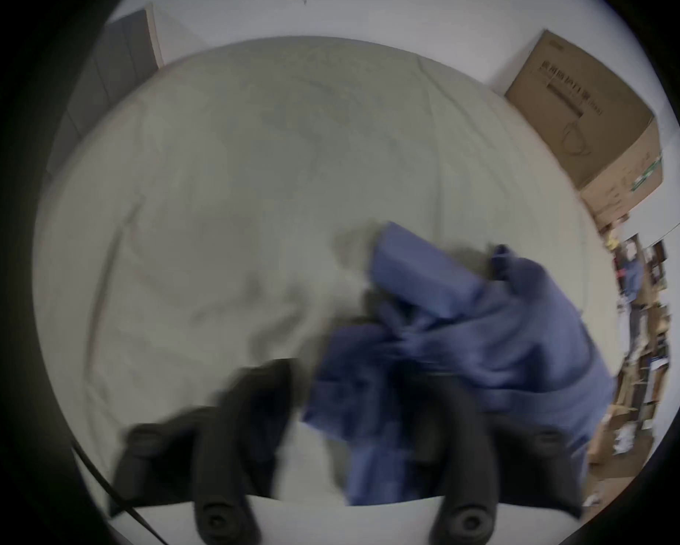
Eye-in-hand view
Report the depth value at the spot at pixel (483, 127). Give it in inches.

9.9 in

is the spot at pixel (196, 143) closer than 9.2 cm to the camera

No

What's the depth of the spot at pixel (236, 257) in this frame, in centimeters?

12.3 cm

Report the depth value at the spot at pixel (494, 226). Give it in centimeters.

16.8 cm

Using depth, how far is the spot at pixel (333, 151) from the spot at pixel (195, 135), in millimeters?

154 mm

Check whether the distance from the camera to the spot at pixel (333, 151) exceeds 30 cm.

No

